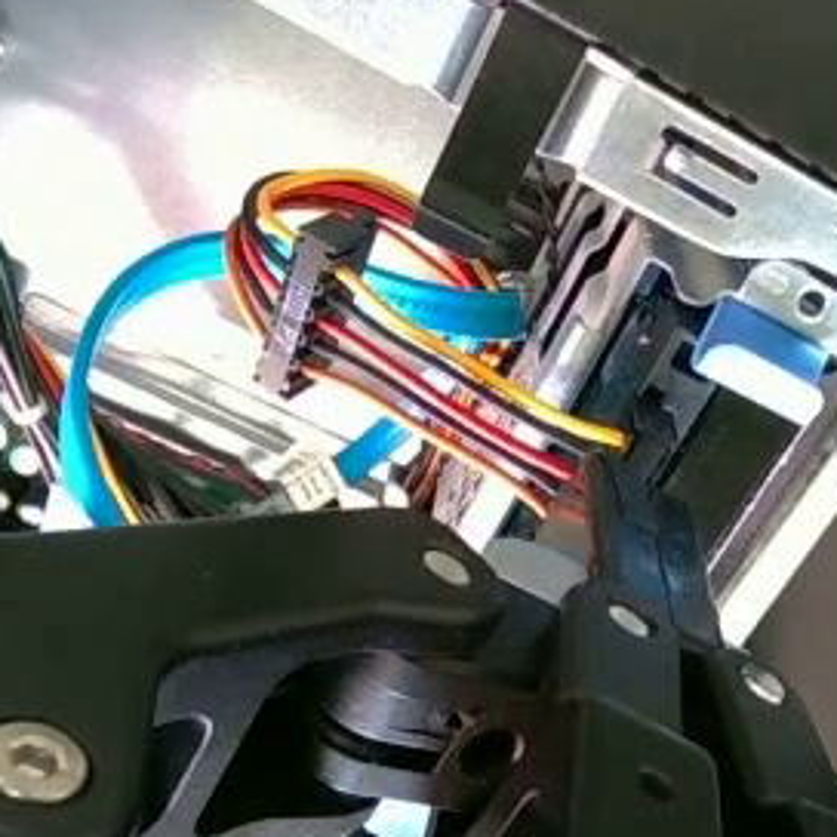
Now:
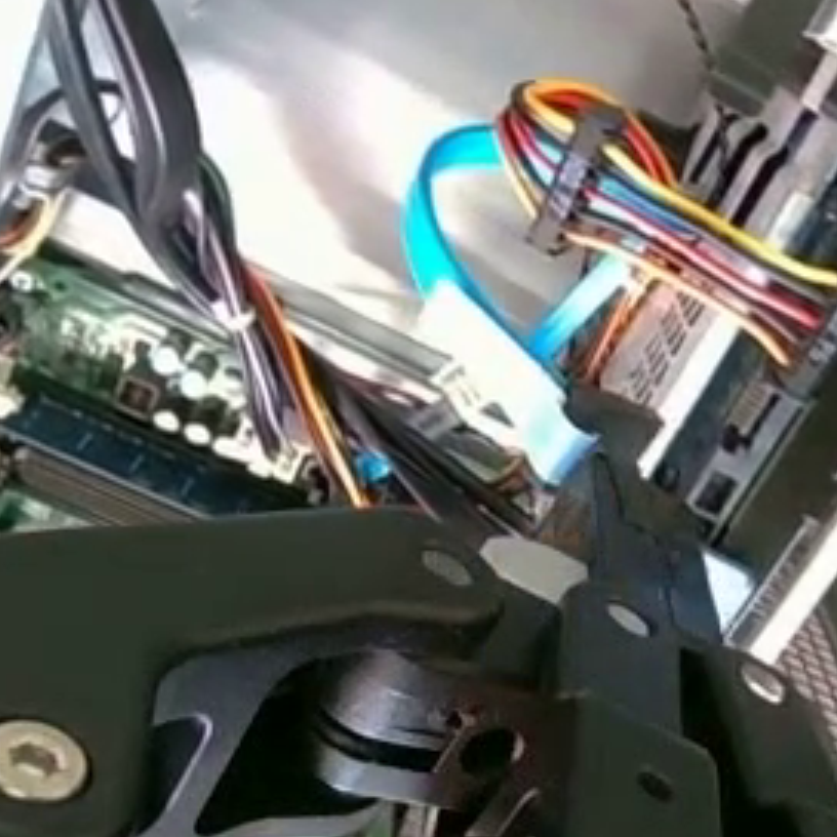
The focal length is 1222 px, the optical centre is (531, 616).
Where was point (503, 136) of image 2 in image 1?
[231, 251]
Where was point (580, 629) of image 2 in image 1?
on the gripper
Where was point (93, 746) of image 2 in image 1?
on the gripper
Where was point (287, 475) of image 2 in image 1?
hidden
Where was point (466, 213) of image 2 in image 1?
hidden
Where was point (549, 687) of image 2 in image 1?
on the gripper
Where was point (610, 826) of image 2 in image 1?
on the gripper
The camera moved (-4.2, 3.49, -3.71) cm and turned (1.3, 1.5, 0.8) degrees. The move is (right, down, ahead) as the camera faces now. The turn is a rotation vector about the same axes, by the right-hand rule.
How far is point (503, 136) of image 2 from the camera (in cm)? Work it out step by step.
Match in image 1: (231, 251)
Lens distortion: small
Without the rotation = (231, 251) rotated by (-1.3, -1.5, -0.8) degrees = (194, 283)
Shift in x = 194 − 503 = -309 px
Pixels from centre = 194 − 531 = -337 px
Depth = (focal length × move right − pixels from centre × move ahead) / shift = (1222 × (-4.2) − (-337) × (-3.71)) / (-309) = (-5132.4 − 1250.27) / (-309) = -6382.67 / (-309) = 20.7 cm
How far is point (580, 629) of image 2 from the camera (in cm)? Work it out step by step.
Match in image 1: it moves with the camera, so can't triangulate
Estimated depth ≈ 12.1 cm
